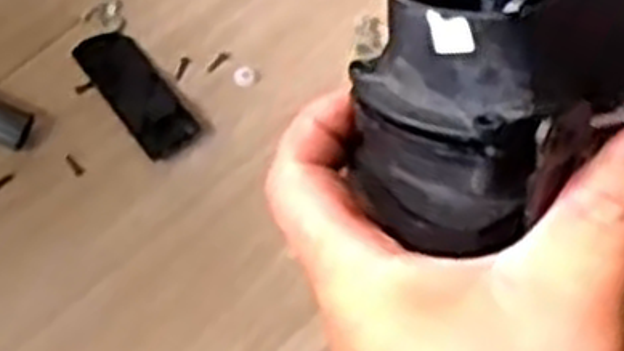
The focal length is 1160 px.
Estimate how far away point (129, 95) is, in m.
0.74
